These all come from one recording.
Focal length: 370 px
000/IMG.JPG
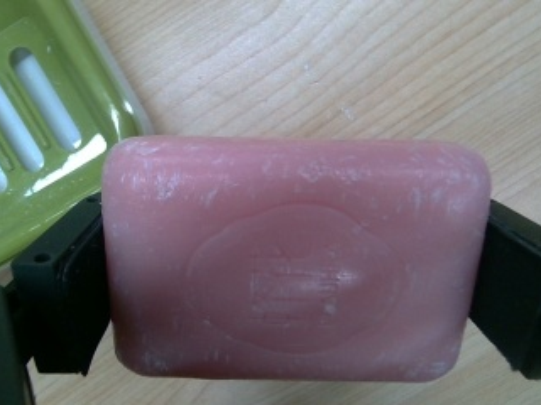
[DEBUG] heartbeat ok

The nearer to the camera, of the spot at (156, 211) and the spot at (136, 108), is the spot at (156, 211).
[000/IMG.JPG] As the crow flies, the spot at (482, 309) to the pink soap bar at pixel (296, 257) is 4cm.
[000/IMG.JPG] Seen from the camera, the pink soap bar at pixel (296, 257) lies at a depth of 7cm.
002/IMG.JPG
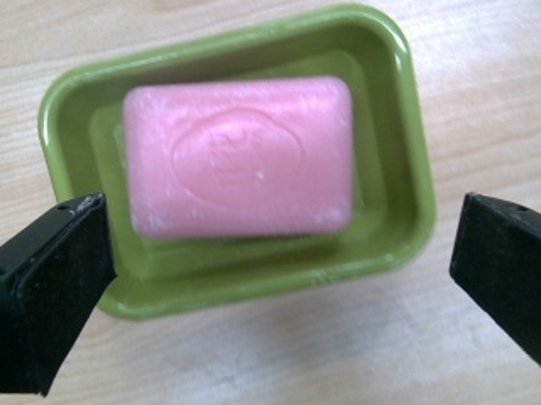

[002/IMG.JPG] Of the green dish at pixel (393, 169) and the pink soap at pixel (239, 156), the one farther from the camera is the green dish.
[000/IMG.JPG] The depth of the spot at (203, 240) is 7cm.
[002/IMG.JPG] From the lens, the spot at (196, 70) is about 13cm away.
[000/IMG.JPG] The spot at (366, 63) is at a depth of 15cm.
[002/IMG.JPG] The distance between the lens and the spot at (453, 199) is 17cm.
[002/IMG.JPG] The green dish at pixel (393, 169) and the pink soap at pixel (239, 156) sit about 6cm from each other.
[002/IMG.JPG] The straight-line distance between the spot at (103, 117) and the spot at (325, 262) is 10cm.
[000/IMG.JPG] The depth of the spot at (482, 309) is 8cm.
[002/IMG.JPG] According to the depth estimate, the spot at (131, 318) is 13cm from the camera.
